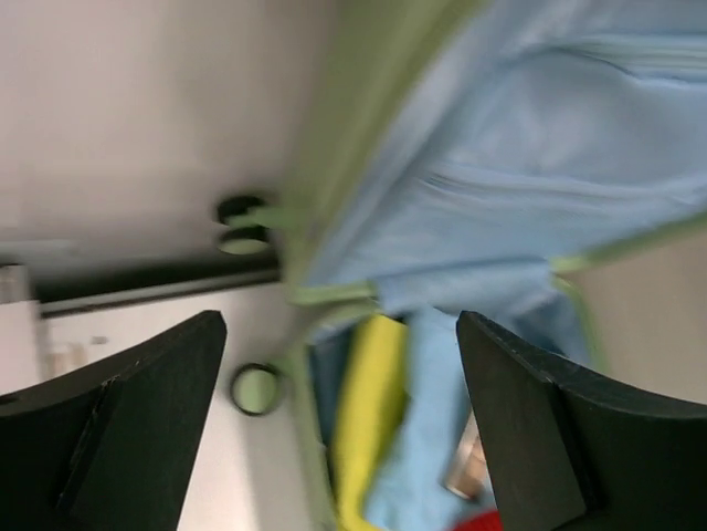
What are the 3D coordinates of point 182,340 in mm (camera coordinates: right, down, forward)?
(-47, 18, 116)

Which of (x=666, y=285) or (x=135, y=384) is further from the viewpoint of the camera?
(x=666, y=285)

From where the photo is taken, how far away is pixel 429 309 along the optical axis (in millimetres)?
488

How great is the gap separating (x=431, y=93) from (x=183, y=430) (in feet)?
0.47

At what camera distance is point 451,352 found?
0.48 metres

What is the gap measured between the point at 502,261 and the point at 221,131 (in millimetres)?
346

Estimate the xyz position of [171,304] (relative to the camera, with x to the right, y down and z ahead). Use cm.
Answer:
(-21.3, 3.8, 49.7)

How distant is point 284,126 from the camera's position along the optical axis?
0.33 meters

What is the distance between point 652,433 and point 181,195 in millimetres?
423

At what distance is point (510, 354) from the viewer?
101mm

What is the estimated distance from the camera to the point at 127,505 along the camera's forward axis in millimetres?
88

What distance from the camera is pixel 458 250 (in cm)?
42.2

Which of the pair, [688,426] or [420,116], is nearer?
[688,426]

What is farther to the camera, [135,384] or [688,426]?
[135,384]

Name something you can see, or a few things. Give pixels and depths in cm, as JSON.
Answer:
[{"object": "yellow cloth", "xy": [370, 409], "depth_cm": 45.3}]

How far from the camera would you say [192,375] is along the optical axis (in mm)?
123

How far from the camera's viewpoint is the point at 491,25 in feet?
0.46

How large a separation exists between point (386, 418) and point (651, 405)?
41.2 cm
